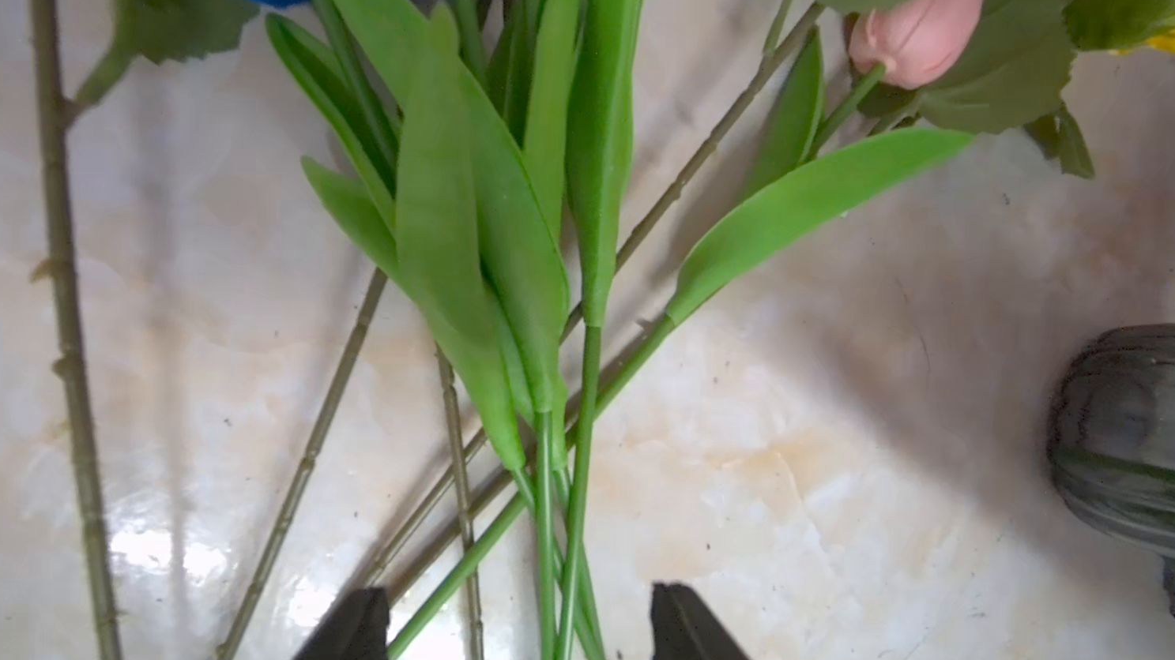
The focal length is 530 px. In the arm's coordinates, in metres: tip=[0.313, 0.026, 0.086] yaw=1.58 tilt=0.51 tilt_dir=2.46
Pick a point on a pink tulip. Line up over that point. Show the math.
Pink tulip: at (920, 31)
Where the gripper would land: (434, 463)
Error right in the image ~ 0.162 m
Error up in the image ~ 0.133 m
Image right, in the arm's axes = (cos(yaw), sin(yaw)) = (cos(1.58), sin(1.58)) = (-0.009, 1.000)
Image up, in the arm's axes = (-sin(yaw), cos(yaw)) = (-1.000, -0.009)
Move = error right * image right + error up * image up = 0.162 * (-0.009, 1.000) + 0.133 * (-1.000, -0.009) = (-0.134, 0.161) m
Target = tip + move = (0.313, 0.026) + (-0.134, 0.161) = (0.179, 0.187) m
Distance to move = sqrt((-0.134)**2 + 0.161**2) = 0.209 m
Already lined up (within 0.02 m)? 0.209 >= 0.02, so no
